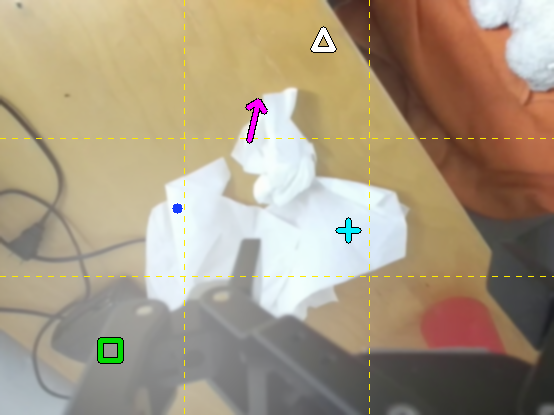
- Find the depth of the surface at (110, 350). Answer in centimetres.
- 9.5 cm
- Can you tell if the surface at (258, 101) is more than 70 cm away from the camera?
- Nope
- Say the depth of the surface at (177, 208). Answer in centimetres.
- 38.5 cm
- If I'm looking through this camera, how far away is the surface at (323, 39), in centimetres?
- 34.2 cm
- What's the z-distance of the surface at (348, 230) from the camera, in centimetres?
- 38.1 cm
